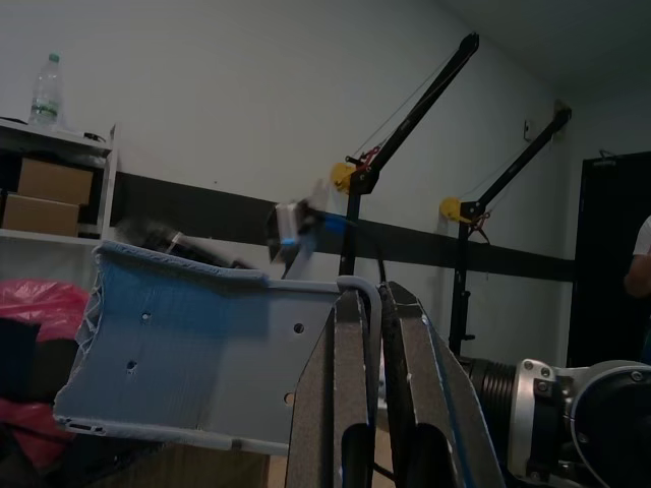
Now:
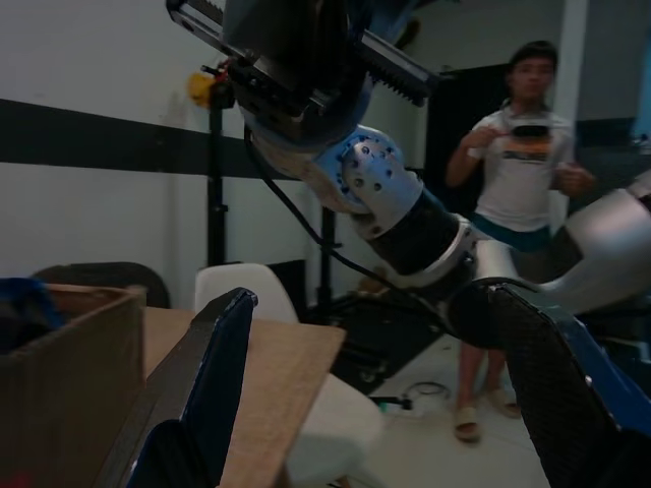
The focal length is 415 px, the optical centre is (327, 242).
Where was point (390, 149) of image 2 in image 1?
moved
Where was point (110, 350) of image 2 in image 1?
hidden
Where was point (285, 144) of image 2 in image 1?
moved
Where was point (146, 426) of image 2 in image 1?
on the gripper
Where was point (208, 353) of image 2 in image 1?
on the gripper
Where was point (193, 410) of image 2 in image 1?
on the gripper
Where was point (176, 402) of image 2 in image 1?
on the gripper
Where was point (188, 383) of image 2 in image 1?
on the gripper
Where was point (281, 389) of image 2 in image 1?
out of view
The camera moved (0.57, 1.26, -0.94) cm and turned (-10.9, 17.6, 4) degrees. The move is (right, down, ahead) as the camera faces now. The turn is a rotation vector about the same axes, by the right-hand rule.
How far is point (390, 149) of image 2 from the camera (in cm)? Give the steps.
Same point in image 1: it moved, so can't triangulate
Depth by eye ≈ 27.4 cm
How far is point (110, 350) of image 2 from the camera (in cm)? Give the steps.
Same point in image 1: hidden, so can't triangulate
Depth by eye ≈ 25.4 cm
